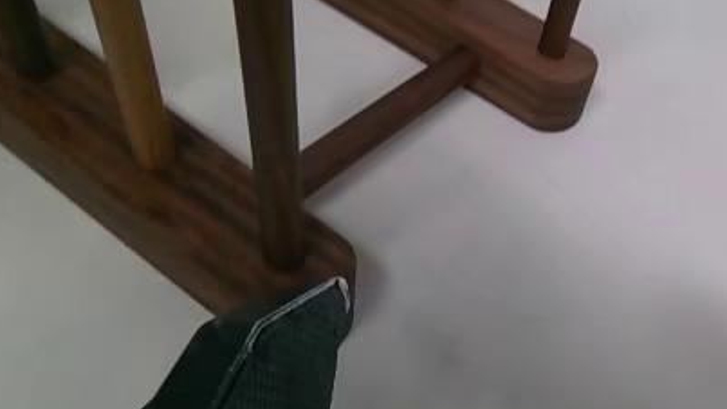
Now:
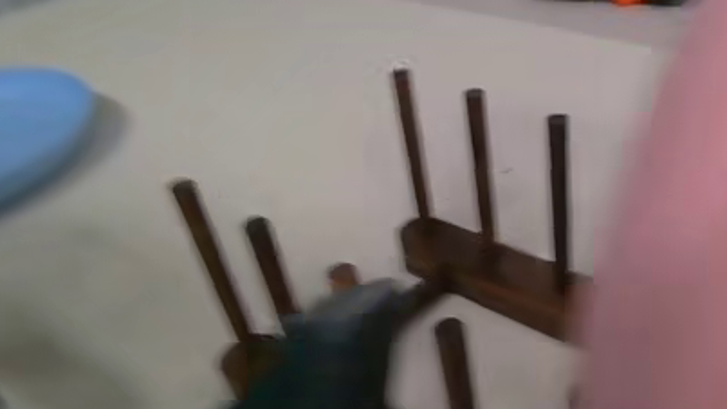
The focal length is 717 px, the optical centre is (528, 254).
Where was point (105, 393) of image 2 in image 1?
out of view
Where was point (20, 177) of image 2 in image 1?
out of view
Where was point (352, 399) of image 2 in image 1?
on the gripper
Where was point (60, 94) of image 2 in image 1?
out of view
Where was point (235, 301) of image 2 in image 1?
out of view
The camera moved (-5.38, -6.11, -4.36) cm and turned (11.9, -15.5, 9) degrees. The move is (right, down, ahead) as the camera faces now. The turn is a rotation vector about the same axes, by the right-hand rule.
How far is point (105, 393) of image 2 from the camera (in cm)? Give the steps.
In image 1: out of view, so can't triangulate
Estimated depth ≈ 28.6 cm
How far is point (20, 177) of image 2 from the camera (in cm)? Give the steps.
In image 1: out of view, so can't triangulate
Estimated depth ≈ 40.9 cm
